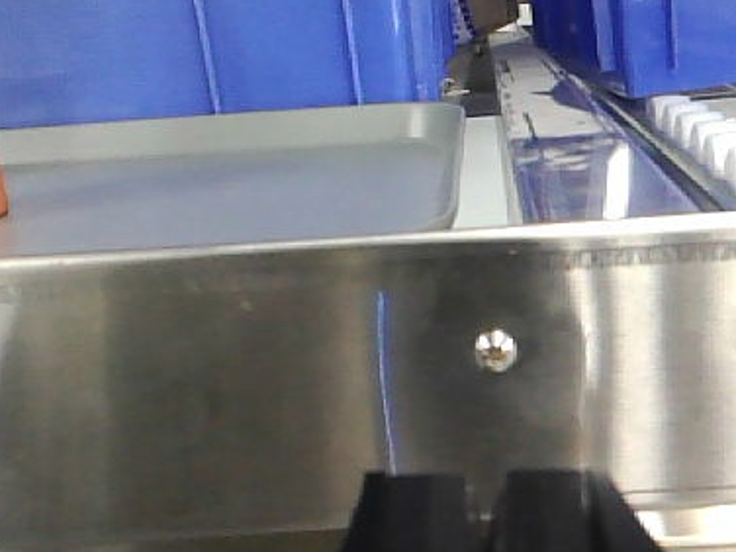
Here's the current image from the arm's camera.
Does the tray at pixel (365, 167) lie left or right of the jaws?
=> left
What's the remaining forward stroke to the tray at pixel (365, 167) (m)? Leave out the unit.
=> 0.291
